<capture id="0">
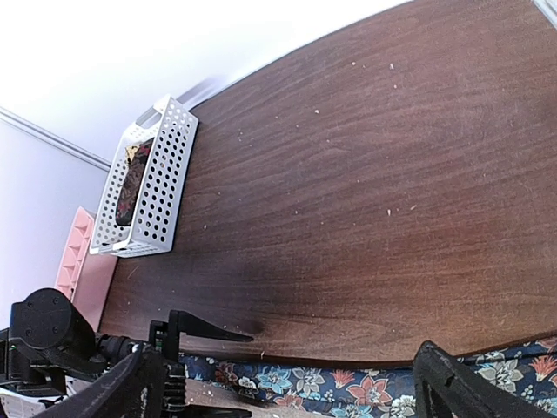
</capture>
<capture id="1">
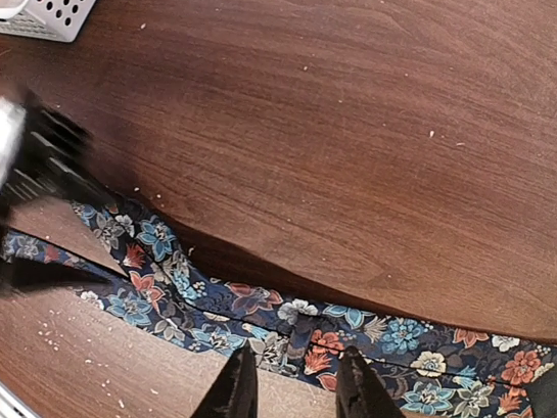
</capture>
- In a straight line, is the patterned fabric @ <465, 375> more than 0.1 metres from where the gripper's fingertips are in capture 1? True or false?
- true
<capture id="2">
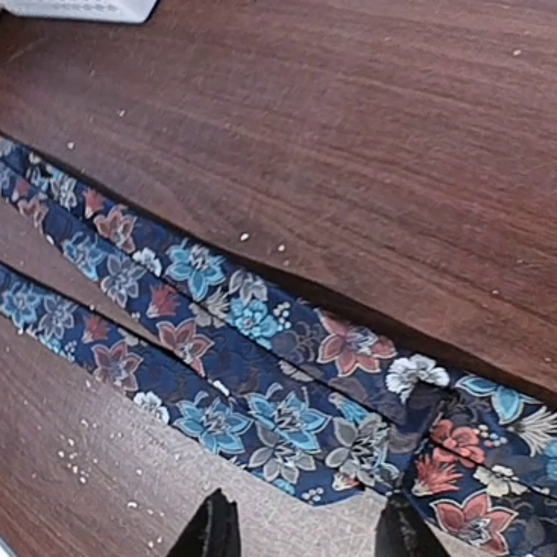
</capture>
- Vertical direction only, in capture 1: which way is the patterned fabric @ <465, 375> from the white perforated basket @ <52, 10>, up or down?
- down
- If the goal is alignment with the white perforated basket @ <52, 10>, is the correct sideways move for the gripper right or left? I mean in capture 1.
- left
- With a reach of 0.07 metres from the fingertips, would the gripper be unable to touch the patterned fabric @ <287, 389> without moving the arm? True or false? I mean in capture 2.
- true
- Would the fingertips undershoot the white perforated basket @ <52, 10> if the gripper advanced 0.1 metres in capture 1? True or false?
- true
